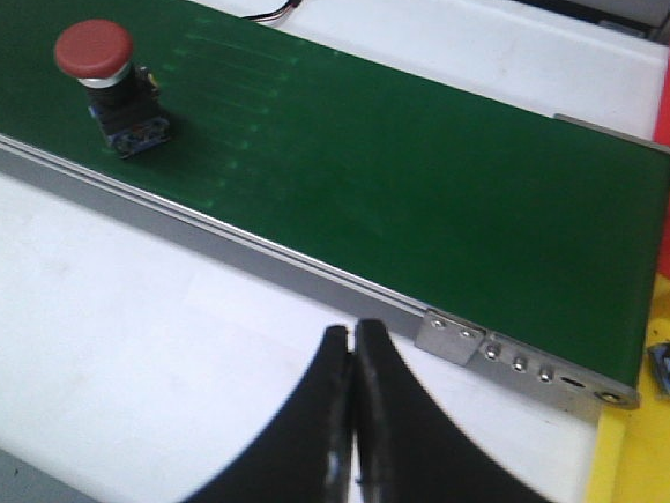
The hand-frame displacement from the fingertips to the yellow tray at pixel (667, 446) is 179 millimetres to the right, 173 millimetres down and 167 millimetres forward.
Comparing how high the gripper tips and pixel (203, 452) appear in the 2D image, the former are higher.
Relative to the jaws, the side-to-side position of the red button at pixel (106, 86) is 133 millimetres to the left.
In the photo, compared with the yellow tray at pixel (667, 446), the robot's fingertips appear higher.
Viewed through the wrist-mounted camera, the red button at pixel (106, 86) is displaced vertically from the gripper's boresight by 27 millimetres up.
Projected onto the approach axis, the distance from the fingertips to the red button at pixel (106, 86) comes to 206 millimetres.
